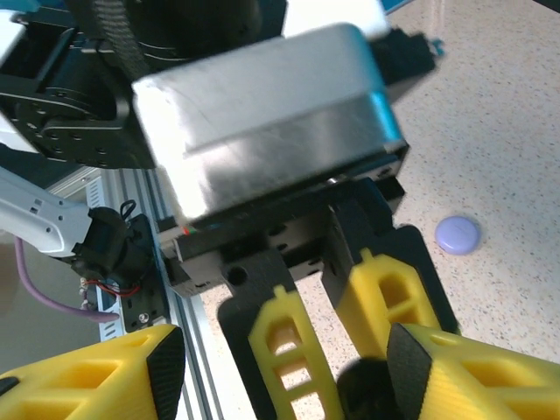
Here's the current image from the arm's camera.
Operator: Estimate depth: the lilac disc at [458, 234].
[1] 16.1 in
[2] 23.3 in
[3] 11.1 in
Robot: [1] 16.1 in
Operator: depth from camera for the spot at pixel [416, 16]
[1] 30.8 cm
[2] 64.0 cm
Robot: [2] 64.0 cm
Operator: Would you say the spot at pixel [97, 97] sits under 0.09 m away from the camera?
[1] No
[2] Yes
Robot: [1] No
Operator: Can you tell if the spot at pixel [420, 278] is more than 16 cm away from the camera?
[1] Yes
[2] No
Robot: [2] No
